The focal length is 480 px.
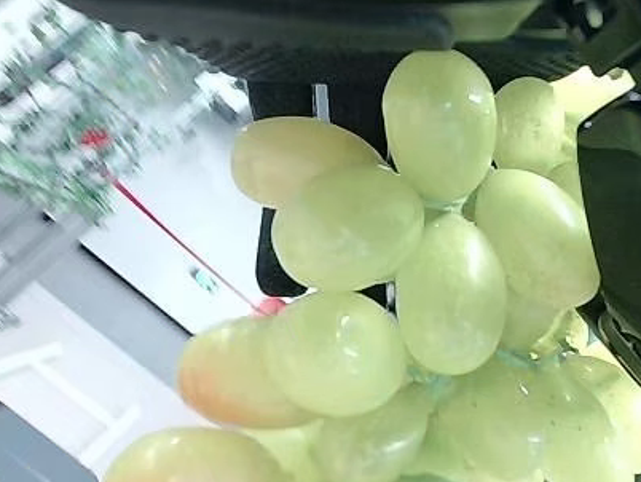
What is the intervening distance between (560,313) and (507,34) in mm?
51

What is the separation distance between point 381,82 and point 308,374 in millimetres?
52

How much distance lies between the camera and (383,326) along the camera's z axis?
0.260ft

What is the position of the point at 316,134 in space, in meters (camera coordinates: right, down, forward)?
(-0.001, -0.019, 0.087)

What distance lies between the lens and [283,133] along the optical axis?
0.09 metres

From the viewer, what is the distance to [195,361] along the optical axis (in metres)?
0.09

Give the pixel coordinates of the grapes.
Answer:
(426, 359)

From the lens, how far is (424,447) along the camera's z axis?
8.7 centimetres

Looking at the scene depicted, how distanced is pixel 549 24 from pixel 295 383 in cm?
6.5

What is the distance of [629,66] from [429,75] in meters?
0.03

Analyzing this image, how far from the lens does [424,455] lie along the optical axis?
8.8cm

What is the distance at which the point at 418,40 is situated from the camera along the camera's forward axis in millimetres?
63

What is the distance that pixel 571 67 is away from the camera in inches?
2.96

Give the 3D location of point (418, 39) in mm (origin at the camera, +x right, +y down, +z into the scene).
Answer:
(13, -27, 63)

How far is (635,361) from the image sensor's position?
0.260 ft
